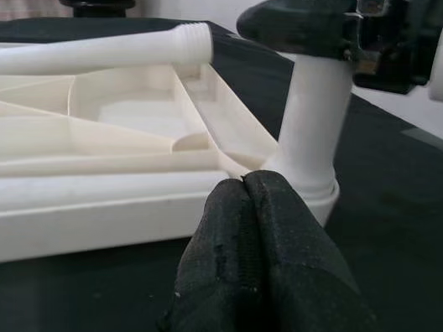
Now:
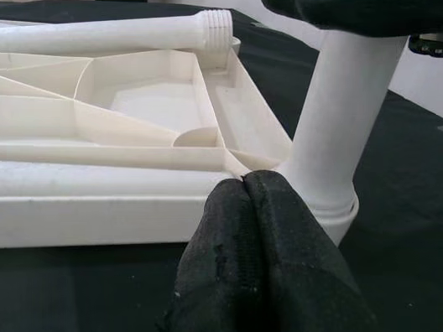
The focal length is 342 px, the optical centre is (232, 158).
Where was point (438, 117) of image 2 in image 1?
[403, 122]
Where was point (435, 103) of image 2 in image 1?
[399, 108]
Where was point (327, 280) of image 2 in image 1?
on the gripper
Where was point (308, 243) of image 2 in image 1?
on the gripper
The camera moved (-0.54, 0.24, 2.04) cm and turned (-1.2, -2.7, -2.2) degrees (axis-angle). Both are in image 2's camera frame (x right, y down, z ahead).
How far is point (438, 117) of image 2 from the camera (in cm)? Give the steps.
In image 1: (403, 122)
Lens distortion: small
Without the rotation = (403, 122) rotated by (1.2, 2.7, 2.2) degrees = (426, 121)
Disparity in x = 426 - 438 = -12 px
Pixels from centre = 426 - 232 = 194 px
Depth = (focal length * move right - pixels from centre * move ahead) / disparity = (342 * (-0.54) - 194 * 2.04) / (-12) = (-184.68 - 395.76) / (-12) = -580.44 / (-12) = 48.4 cm
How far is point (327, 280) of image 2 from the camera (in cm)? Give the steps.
In image 1: it moves with the camera, so can't triangulate
Depth: about 5.8 cm
